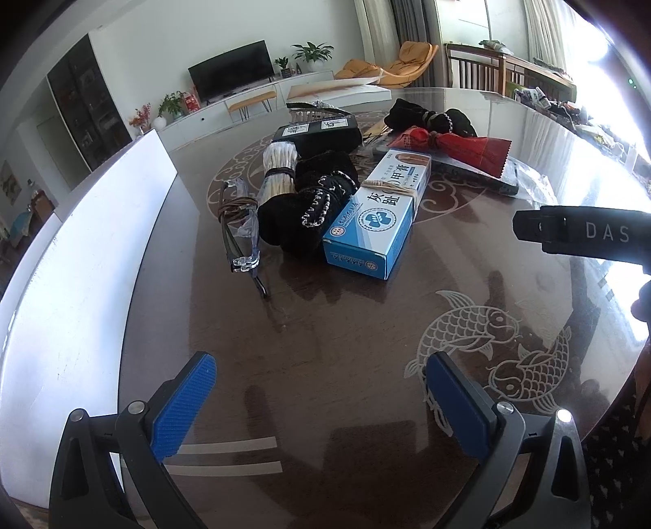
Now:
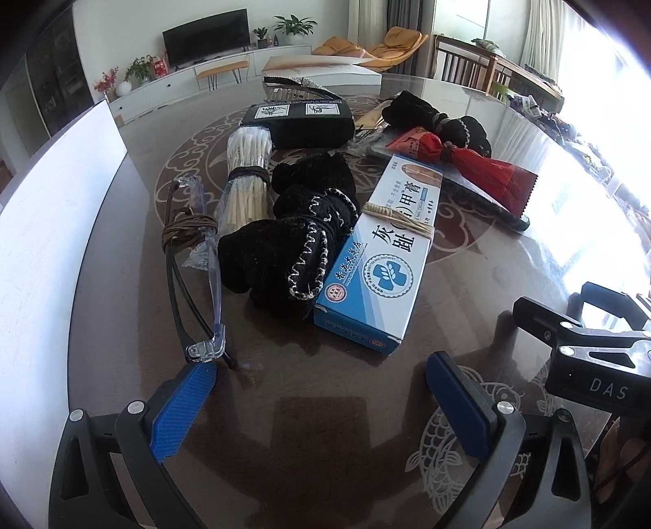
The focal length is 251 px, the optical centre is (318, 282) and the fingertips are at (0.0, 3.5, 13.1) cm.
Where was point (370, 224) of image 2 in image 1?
[366, 192]
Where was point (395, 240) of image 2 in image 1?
[384, 200]
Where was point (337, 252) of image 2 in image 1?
[340, 209]
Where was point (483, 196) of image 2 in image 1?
[467, 169]
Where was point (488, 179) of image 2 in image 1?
[466, 152]
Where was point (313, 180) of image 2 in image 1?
[323, 168]
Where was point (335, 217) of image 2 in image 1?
[338, 188]
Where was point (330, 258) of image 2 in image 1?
[333, 210]
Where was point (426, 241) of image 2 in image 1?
[408, 198]
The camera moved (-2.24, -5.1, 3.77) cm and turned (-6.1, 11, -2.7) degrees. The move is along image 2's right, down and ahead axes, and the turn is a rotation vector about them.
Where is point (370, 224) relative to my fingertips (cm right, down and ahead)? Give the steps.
Match in image 1: (366, 192)
Lens distortion: small
Without the rotation = (366, 192) rotated by (6.1, -11, 2.7) degrees = (323, 164)
Parallax in y = 164 - 224 = -60 px
Pixels from centre = 164 - 282 = -118 px
Depth = (focal length * move down - pixels from centre * move ahead) / parallax = (251 * (-5.1) - (-118) * 3.77) / (-60) = (-1280.1 - (-444.86)) / (-60) = -835.24 / (-60) = 13.9 cm
Right of the camera = (x - centre x) * depth / focal length = (370 - 318) * 13.9 / 251 = 2.9 cm
Down from the camera = (y - centre y) * depth / focal length = (224 - 282) * 13.9 / 251 = -3.2 cm
From the fingertips = (right, down, depth) - fingertips = (2.9, -3.2, 13.9) - (0.0, 3.5, 13.1) = (2.9, -6.7, 0.8) cm
Is that point where the fingertips would close? no
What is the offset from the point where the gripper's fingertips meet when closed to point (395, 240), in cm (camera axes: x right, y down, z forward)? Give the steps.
Match in image 1: (384, 200)
Lens distortion: too large to triangulate
Estimated depth: about 12.4 cm
Right of the camera: about 3.9 cm
Down from the camera: about -2.2 cm
From the fingertips = (right, down, depth) - fingertips = (3.9, -2.2, 12.4) - (0.0, 3.5, 13.1) = (3.9, -5.7, -0.7) cm
Is that point where the fingertips would close? no
